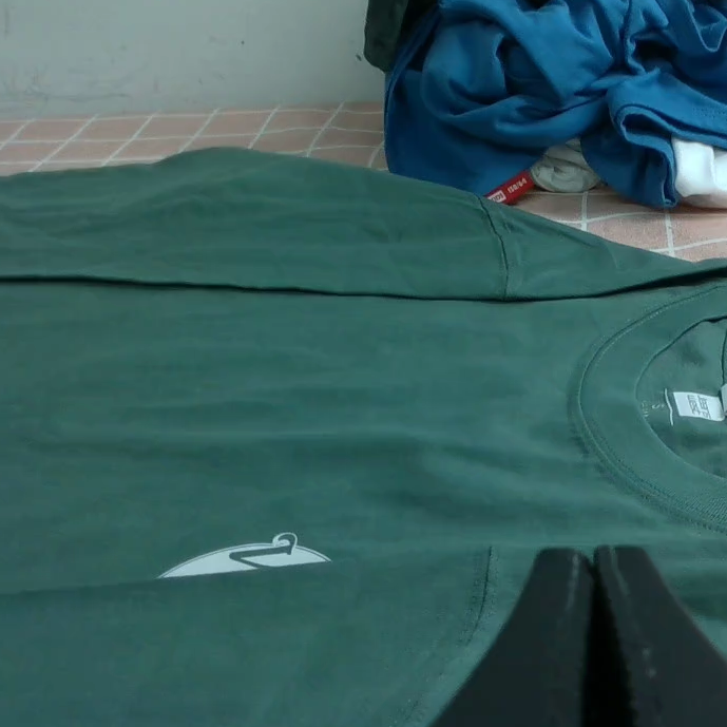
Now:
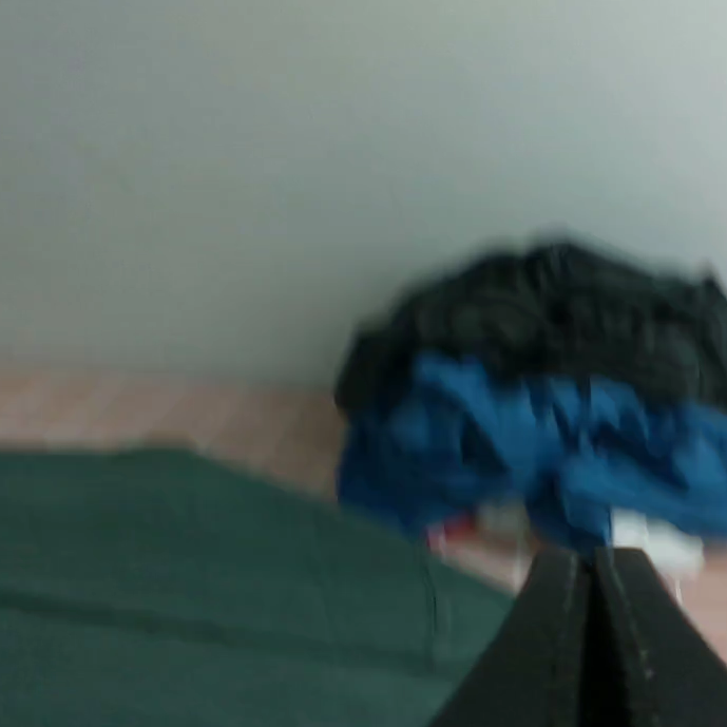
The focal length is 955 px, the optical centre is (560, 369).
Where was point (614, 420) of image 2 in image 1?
[661, 20]
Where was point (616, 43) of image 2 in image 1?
out of view
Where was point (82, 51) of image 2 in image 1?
out of view
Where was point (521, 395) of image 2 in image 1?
[562, 6]
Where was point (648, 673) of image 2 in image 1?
on the gripper
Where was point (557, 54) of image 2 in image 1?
out of view
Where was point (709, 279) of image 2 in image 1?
out of view
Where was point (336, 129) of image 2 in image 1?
out of view
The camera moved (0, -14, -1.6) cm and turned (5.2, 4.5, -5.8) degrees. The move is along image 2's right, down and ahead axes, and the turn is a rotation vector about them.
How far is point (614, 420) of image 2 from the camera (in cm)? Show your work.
In image 1: (661, 20)
Lens distortion: small
With the camera's turn undone = (661, 20) rotated by (-5.2, -4.5, 5.8) degrees = (613, 125)
Shift in y = 125 - 420 = -295 px
Pixels from centre = 125 - 369 = -244 px
Depth = (focal length × move down - pixels from centre × move ahead) / shift = (955 × (-14) - (-244) × (-1.6)) / (-295) = (-13370 - 390.4) / (-295) = -13760.4 / (-295) = 46.6 cm
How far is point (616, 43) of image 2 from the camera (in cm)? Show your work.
In image 1: out of view, so can't triangulate
Estimated depth ≈ 52.6 cm
